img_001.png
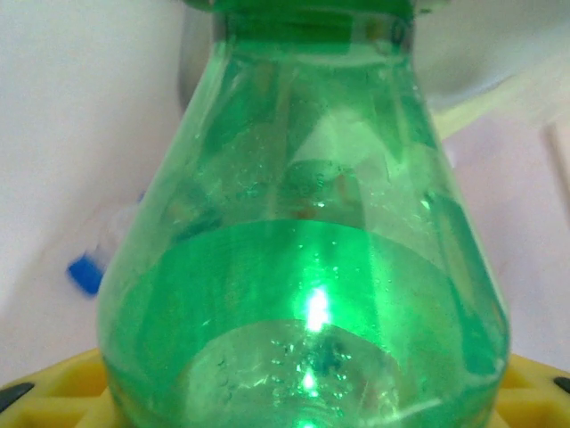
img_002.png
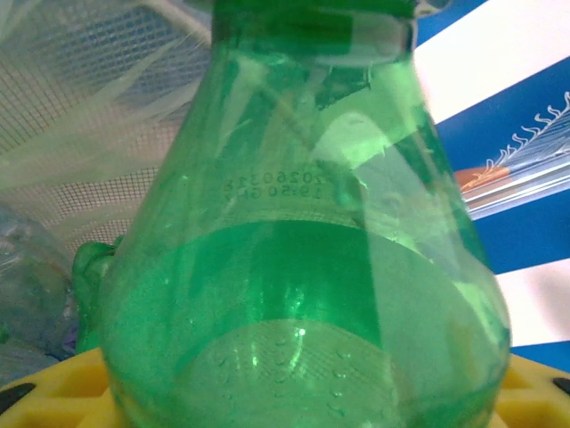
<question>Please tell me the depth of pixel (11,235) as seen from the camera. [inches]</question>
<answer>7.1 inches.</answer>
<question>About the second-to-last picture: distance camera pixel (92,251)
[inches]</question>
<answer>About 11.2 inches.</answer>
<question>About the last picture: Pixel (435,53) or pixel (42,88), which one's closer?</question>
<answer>The closer one is pixel (42,88).</answer>
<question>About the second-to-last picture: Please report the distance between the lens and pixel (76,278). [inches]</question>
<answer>Roughly 10.0 inches from the viewpoint.</answer>
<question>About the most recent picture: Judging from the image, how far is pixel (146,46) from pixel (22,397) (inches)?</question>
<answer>Roughly 4.6 inches in a straight line.</answer>
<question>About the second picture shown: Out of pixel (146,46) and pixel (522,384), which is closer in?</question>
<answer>Pixel (522,384), I think.</answer>
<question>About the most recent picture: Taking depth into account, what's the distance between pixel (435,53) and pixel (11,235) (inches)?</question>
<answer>Somewhere around 12.5 inches.</answer>
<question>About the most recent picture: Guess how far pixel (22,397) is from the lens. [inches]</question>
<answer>Looks like 2.4 inches.</answer>
